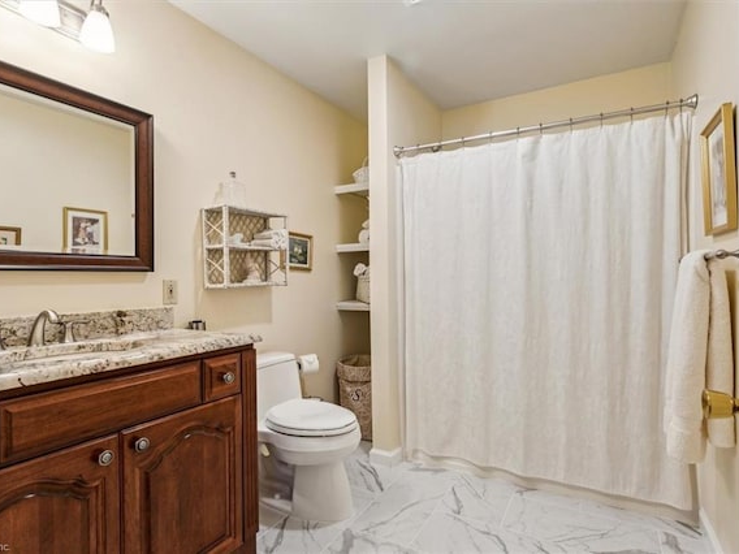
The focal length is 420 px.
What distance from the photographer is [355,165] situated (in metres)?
3.20

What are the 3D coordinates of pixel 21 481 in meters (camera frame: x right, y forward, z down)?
(-0.80, 0.99, 0.47)

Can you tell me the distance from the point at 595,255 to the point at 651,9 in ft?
3.98

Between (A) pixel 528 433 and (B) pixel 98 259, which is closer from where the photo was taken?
(B) pixel 98 259

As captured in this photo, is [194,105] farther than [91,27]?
Yes

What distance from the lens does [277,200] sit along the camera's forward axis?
247cm

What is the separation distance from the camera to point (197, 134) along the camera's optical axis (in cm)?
202

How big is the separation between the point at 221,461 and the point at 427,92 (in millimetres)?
2532

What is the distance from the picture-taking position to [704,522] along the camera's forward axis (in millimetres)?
1695

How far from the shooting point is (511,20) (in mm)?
2059

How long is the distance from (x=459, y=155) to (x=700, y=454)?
1699 mm

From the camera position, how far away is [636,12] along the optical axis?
2.00 metres

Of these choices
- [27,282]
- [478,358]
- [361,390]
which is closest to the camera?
[27,282]

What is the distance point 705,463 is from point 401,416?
145cm

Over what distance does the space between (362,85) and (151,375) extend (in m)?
2.19

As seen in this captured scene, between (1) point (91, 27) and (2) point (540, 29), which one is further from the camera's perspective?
(2) point (540, 29)

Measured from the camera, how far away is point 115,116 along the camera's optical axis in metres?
1.67

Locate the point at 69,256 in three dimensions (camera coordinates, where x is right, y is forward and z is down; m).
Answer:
(-1.07, 1.53, -0.07)

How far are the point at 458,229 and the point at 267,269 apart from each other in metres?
1.09

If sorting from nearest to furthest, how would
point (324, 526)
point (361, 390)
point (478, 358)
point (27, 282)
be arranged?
1. point (27, 282)
2. point (324, 526)
3. point (478, 358)
4. point (361, 390)

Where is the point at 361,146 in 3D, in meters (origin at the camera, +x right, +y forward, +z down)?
(-0.06, 3.27, -1.02)

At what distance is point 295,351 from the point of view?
2.57 meters

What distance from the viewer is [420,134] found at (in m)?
2.84
